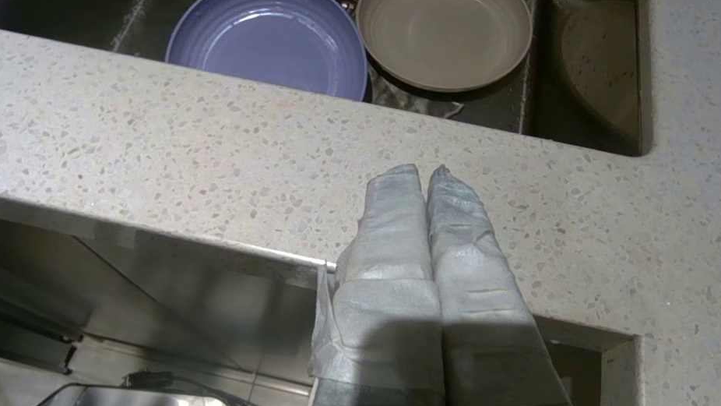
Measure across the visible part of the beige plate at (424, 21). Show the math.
Actual size ≈ 19.8 cm
Endpoints: (356, 10), (530, 39)
Size in pixels = √((530 - 356)² + (39 - 10)²) = 176 px
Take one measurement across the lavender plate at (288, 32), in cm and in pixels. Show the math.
Actual size ≈ 17.6 cm
Endpoints: (185, 12), (363, 47)
Size in pixels = √((363 - 185)² + (47 - 12)²) = 181 px
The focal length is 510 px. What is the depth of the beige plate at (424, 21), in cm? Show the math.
Distance from the camera = focal length · actual size / size in pixels = 510 · 19.8 / 176 = 57.4 cm
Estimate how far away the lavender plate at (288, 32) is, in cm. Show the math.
Distance from the camera = focal length · actual size / size in pixels = 510 · 17.6 / 181 = 49.6 cm
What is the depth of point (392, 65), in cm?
55.2
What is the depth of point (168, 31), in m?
0.574
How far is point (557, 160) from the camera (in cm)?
26.9
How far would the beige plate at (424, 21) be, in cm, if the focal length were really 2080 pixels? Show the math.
Distance from the camera = focal length · actual size / size in pixels = 2080 · 19.8 / 176 = 234.0 cm
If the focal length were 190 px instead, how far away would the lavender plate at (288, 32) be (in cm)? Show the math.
Distance from the camera = focal length · actual size / size in pixels = 190 · 17.6 / 181 = 18.5 cm
